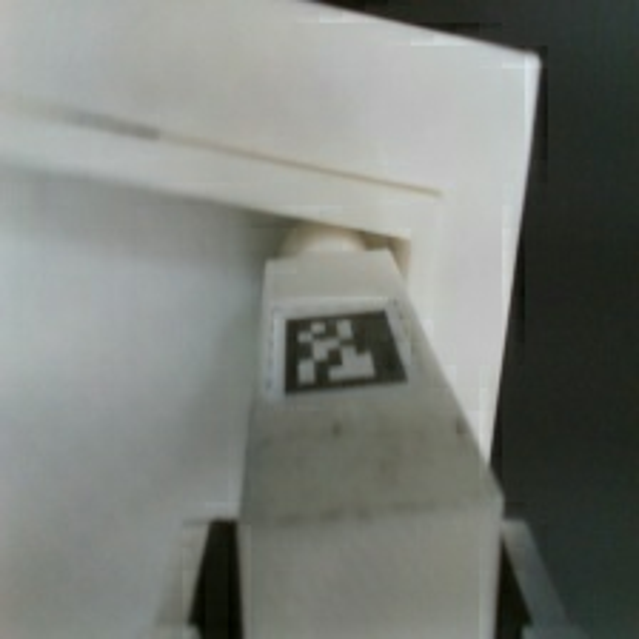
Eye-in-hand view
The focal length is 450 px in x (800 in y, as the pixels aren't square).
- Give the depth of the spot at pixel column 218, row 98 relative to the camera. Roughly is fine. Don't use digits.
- eleven centimetres
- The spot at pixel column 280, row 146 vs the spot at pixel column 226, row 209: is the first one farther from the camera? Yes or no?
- no
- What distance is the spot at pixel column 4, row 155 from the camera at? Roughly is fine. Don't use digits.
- eleven centimetres
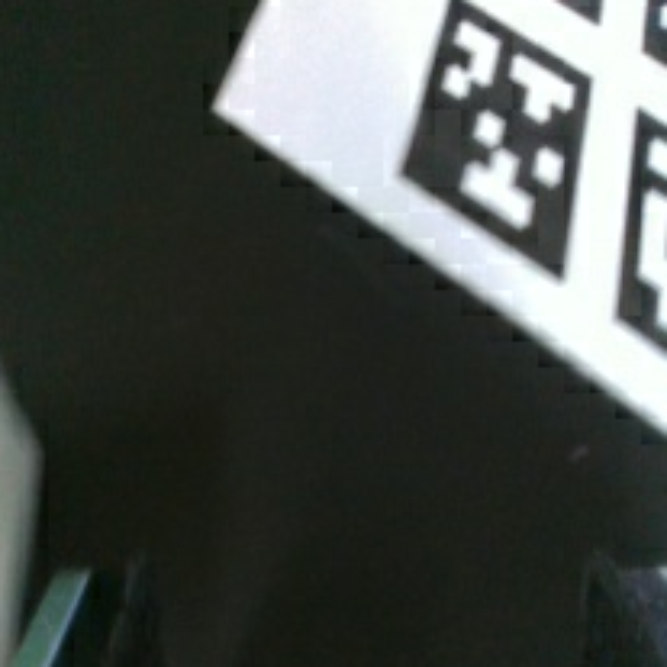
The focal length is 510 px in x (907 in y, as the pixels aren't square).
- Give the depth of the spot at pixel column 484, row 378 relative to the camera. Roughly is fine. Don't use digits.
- thirteen centimetres
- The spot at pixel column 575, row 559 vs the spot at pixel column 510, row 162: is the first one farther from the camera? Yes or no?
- no
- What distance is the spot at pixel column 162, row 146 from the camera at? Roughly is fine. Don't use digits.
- fourteen centimetres
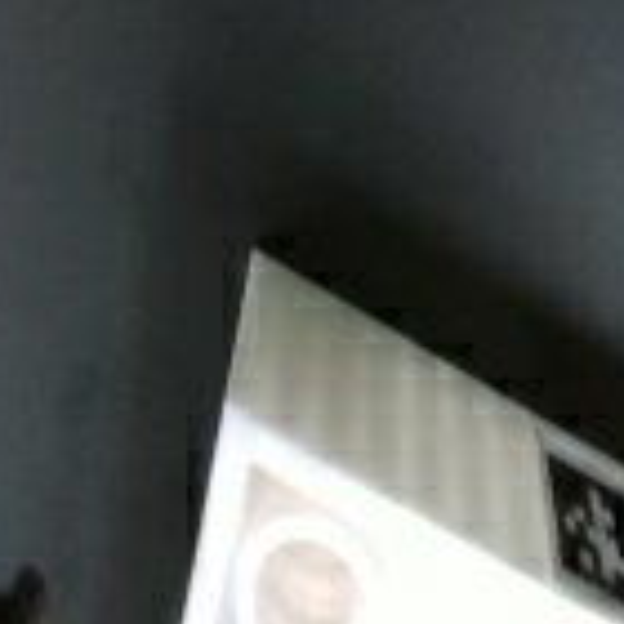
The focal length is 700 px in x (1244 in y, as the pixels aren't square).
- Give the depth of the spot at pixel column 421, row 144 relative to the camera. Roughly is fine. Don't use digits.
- fifteen centimetres
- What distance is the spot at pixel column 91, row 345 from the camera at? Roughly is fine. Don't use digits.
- eighteen centimetres
